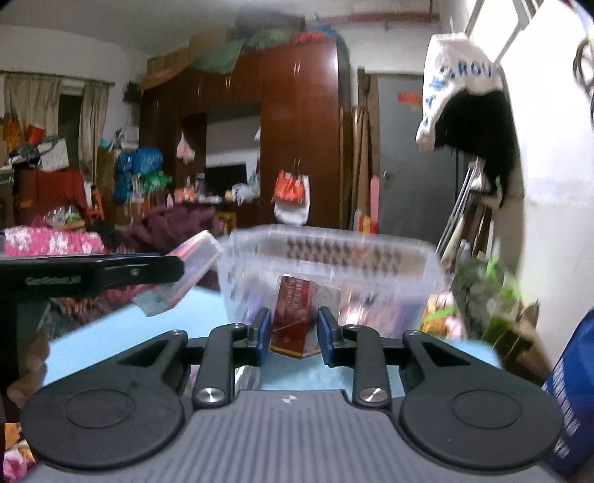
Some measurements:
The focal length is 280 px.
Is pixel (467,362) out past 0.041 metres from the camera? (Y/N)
Y.

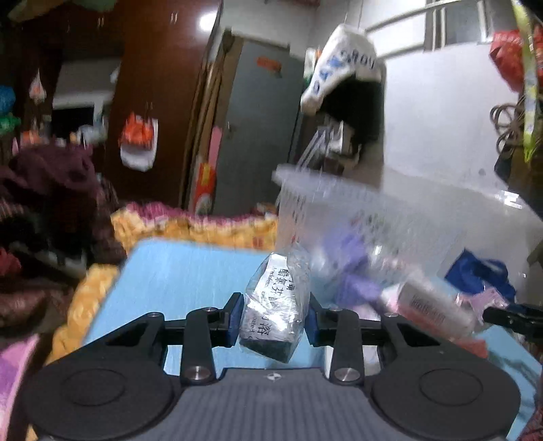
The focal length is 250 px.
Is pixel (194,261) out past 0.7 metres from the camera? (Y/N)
N.

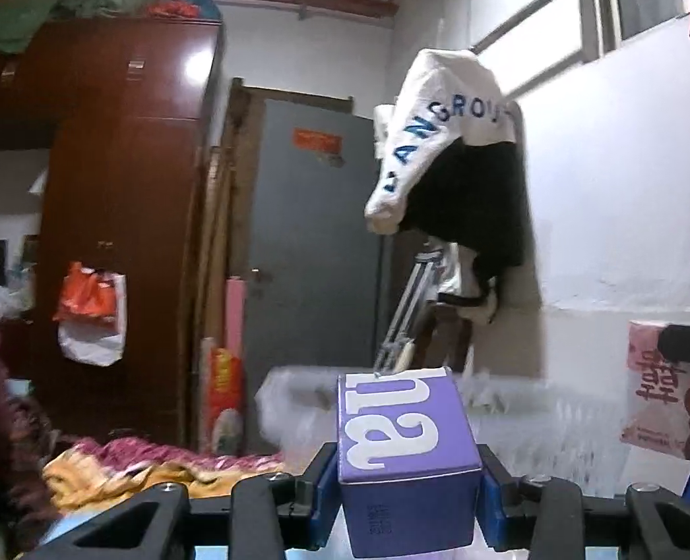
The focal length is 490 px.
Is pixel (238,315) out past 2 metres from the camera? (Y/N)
Y.

